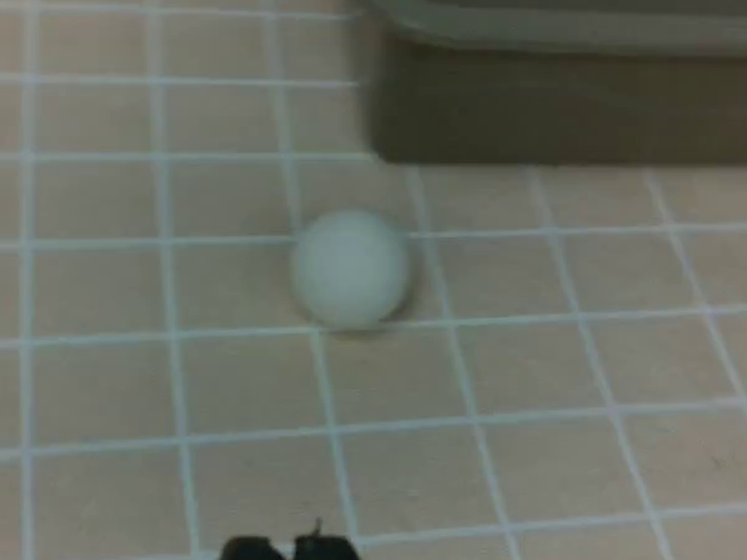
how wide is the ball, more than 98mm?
no
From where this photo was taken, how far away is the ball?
356mm
